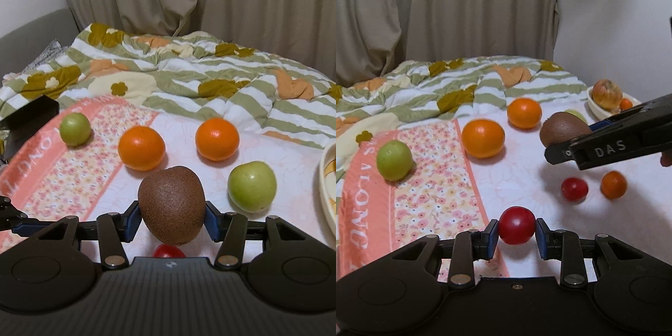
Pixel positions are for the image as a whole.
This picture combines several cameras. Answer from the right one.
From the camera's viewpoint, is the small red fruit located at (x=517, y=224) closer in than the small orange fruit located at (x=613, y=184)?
Yes

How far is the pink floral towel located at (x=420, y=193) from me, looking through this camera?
Approx. 22 cm

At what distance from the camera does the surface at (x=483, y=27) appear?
Approx. 110 cm

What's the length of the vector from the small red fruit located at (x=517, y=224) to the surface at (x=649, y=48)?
Approx. 103 cm

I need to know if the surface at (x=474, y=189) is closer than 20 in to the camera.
Yes

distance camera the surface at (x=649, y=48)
Approx. 59 cm

